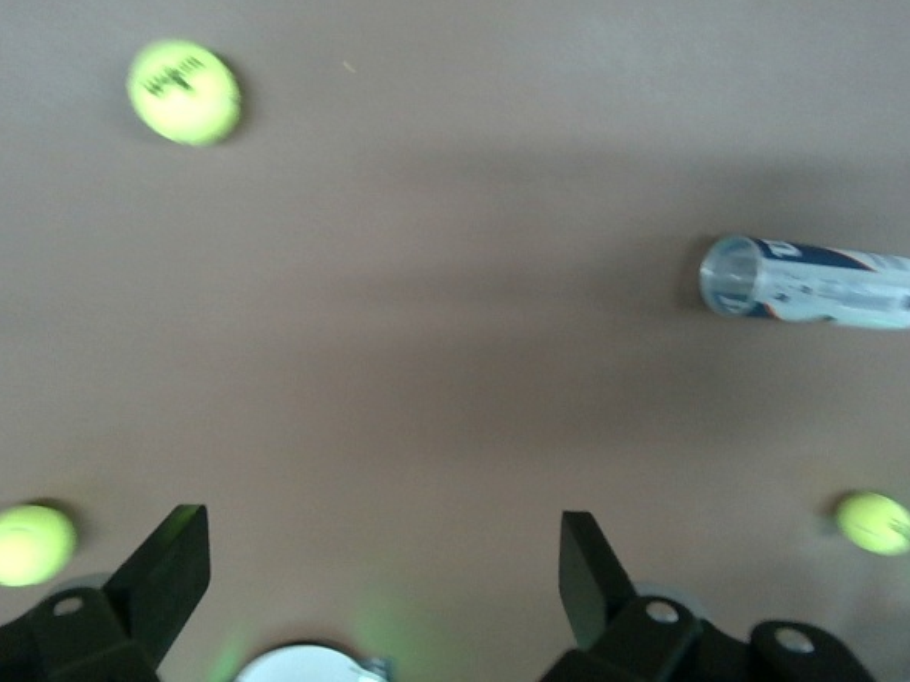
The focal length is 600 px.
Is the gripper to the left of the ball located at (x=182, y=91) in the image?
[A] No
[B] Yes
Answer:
[A] No
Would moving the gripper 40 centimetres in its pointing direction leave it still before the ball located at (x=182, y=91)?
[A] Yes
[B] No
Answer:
[B] No
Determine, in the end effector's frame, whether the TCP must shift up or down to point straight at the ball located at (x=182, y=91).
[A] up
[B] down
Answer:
[A] up
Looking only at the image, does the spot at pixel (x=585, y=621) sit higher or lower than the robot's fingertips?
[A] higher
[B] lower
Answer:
[B] lower
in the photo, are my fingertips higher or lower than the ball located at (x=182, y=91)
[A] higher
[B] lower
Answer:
[B] lower
